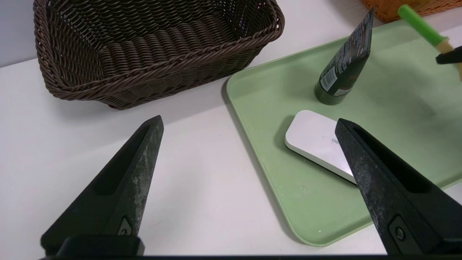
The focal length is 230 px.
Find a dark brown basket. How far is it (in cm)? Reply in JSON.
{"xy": [129, 51], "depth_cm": 38.8}
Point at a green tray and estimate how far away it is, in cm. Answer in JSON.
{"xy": [403, 101], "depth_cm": 35.5}
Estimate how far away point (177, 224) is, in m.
0.286
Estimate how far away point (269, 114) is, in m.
0.348
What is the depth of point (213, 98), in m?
0.364
